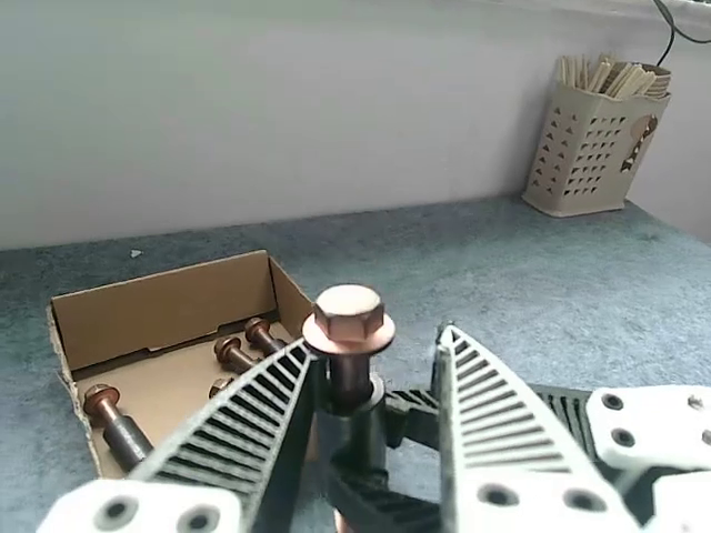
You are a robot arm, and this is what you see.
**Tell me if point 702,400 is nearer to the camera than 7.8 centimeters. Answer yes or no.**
no

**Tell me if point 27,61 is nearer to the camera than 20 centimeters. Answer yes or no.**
no

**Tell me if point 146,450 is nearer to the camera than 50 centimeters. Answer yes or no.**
yes

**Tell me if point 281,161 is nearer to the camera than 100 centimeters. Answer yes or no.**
yes

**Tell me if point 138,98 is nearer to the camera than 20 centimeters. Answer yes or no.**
no

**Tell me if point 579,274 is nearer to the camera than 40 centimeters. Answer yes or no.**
no

